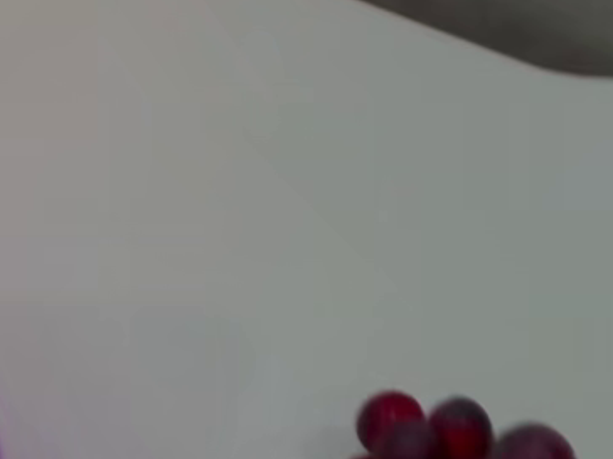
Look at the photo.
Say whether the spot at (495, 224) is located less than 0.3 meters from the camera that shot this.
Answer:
No
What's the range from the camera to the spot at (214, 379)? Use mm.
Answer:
About 295 millimeters.
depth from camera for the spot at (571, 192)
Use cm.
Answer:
Its depth is about 38.8 centimeters.
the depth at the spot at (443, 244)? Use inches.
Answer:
I'd estimate 14.0 inches.
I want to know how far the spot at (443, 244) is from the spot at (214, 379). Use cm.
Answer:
That's roughly 10.3 centimeters.
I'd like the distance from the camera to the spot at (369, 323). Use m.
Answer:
Roughly 0.322 meters from the viewpoint.
